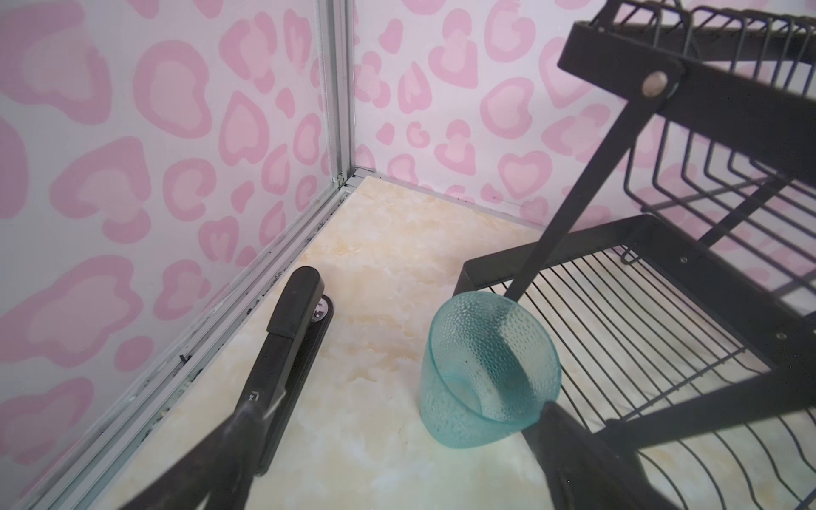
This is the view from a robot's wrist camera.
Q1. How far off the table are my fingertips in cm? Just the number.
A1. 16.8

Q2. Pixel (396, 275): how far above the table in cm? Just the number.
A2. 0.0

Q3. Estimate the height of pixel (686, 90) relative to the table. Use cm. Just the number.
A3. 24.2

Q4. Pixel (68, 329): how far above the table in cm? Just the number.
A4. 4.7

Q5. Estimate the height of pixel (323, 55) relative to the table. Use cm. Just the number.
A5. 14.8

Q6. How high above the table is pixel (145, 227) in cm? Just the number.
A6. 8.1

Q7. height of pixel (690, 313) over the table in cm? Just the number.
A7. 1.8

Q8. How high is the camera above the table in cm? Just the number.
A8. 27.1

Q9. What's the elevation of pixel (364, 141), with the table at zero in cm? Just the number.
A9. 2.9

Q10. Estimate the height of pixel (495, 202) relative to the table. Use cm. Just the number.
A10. 0.0

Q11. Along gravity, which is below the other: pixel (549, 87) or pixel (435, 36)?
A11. pixel (549, 87)

